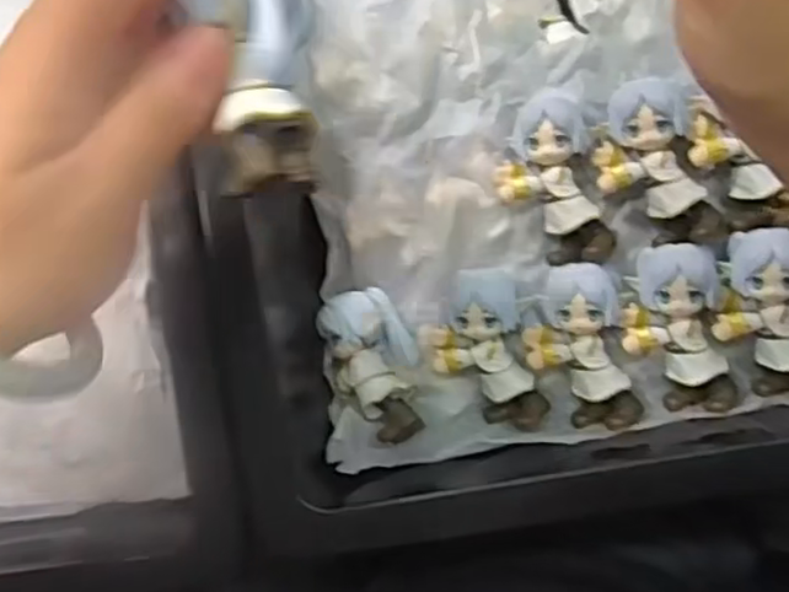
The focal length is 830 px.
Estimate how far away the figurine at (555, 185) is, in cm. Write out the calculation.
Edge pixels: (539, 90), (578, 262)
Physical size ≈ 6.7 cm
Size in the image = sqrt((578 - 539)^2 + (262 - 90)^2) = 176 px
Distance from the camera = focal length * physical size / size in the image = 830 * 6.7 / 176 = 31.6 cm
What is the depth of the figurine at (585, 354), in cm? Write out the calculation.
Edge pixels: (573, 262), (610, 430)
Physical size ≈ 6.5 cm
Size in the image = sqrt((610 - 573)^2 + (430 - 262)^2) = 172 px
Distance from the camera = focal length * physical size / size in the image = 830 * 6.5 / 172 = 31.4 cm
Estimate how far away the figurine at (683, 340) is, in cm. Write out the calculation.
Edge pixels: (659, 245), (686, 407)
Physical size ≈ 6.1 cm
Size in the image = sqrt((686 - 659)^2 + (407 - 245)^2) = 164 px
Distance from the camera = focal length * physical size / size in the image = 830 * 6.1 / 164 = 30.9 cm
